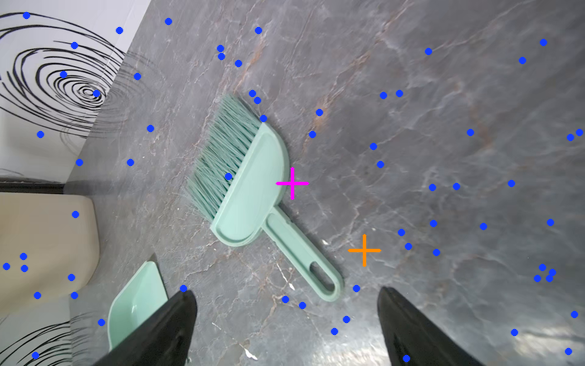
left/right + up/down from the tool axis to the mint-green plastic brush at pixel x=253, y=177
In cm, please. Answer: 2.8 cm to the left and 0.3 cm up
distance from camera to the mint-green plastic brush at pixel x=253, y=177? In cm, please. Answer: About 19.5 cm
